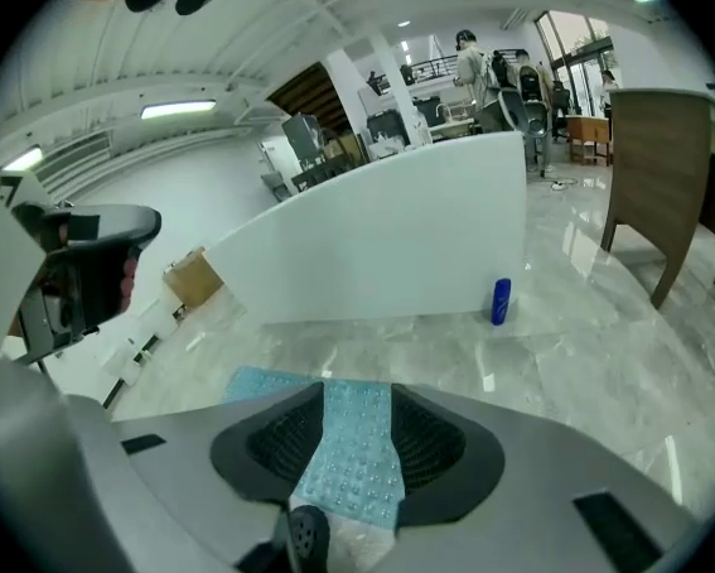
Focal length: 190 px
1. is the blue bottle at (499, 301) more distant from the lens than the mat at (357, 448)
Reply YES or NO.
YES
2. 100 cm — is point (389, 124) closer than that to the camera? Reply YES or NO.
NO
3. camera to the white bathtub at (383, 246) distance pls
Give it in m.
0.584 m
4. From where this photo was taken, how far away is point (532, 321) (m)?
0.493 m
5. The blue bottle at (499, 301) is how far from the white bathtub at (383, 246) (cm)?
39.4 cm
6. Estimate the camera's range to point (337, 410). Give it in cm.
53.6 cm
